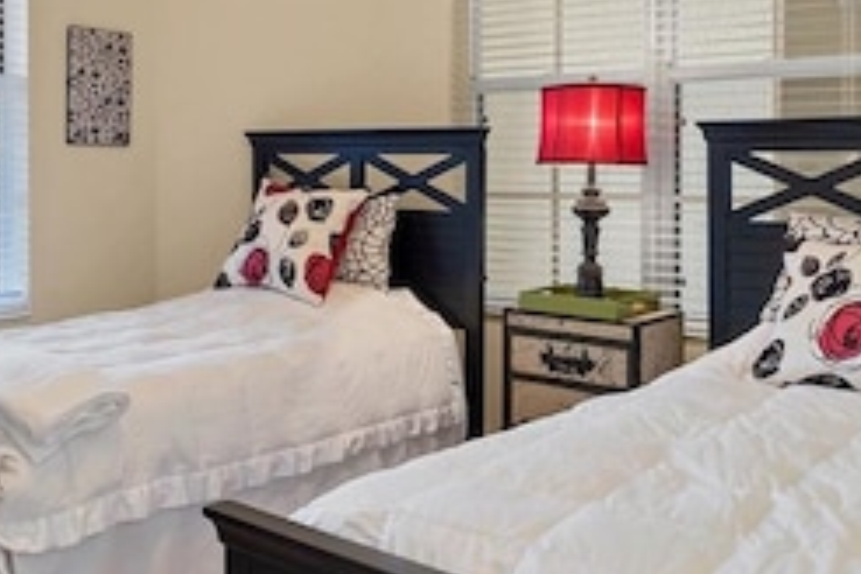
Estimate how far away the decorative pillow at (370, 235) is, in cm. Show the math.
Edge pixels: (382, 191), (366, 288)
Actual size ≈ 34.6 cm
Size in the image = √((382 - 366)² + (288 - 191)²) = 98 px
Focal length ≈ 1060 px
Depth = focal length × actual size / size in the image = 1060 × 34.6 / 98 = 374.2 cm
